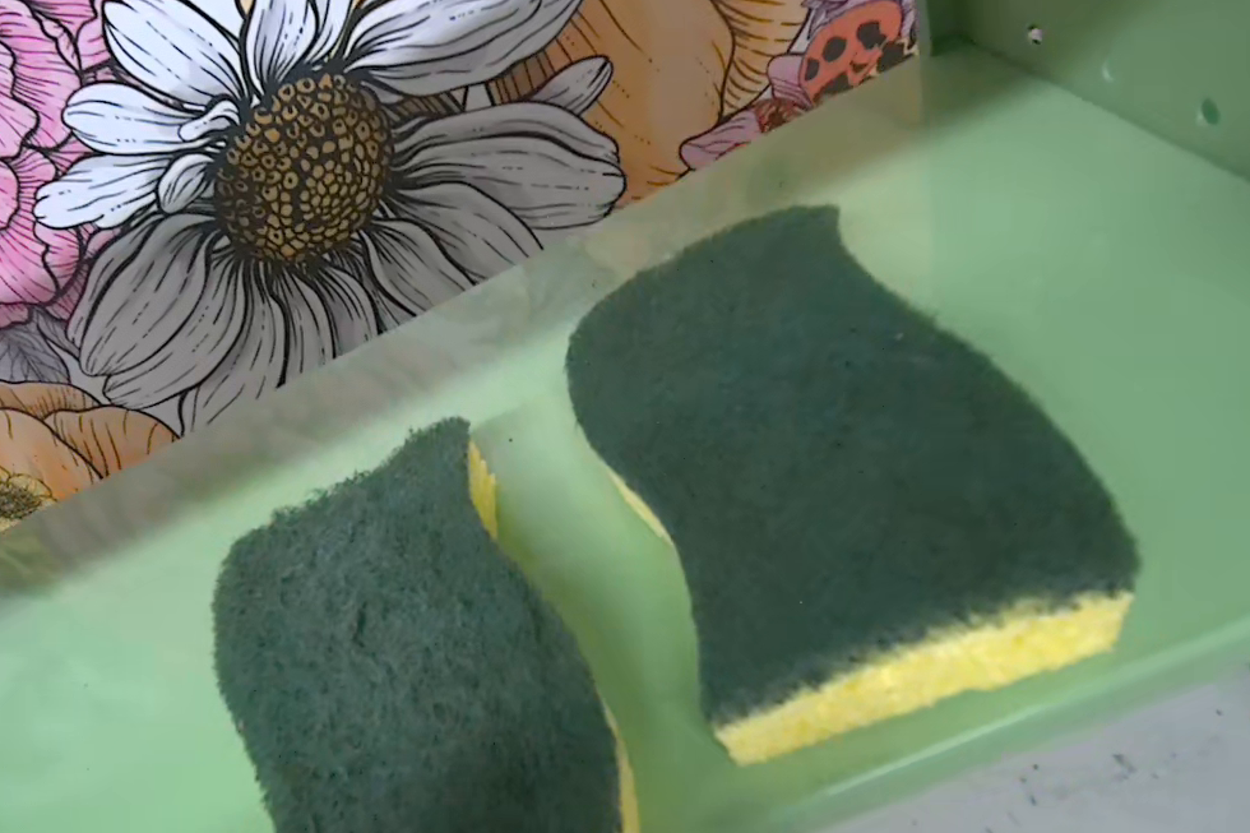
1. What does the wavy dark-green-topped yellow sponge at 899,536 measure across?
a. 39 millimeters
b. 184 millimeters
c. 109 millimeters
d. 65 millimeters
d. 65 millimeters
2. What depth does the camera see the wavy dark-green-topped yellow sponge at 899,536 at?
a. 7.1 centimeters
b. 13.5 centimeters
b. 13.5 centimeters
